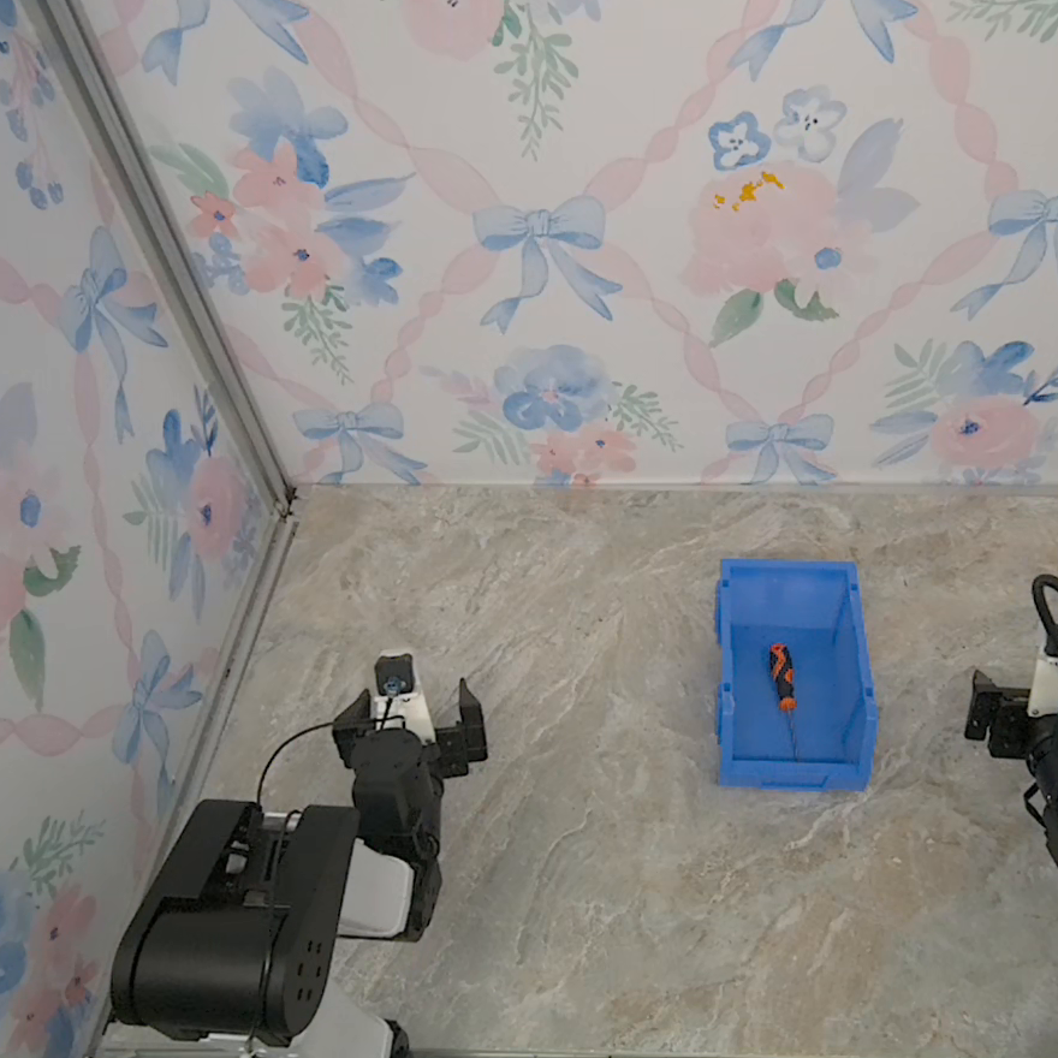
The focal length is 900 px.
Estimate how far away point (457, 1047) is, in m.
0.80
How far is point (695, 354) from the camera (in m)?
1.10
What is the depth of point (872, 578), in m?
1.13
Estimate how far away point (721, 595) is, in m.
0.98
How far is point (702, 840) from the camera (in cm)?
92.0
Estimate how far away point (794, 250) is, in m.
1.00
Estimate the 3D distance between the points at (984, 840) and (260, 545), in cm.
98.2
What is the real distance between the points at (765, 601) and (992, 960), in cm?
46.9
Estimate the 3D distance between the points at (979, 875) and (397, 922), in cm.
56.6
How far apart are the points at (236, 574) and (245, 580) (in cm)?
2.3
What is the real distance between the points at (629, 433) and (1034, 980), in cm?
77.8
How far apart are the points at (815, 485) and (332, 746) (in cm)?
71.6
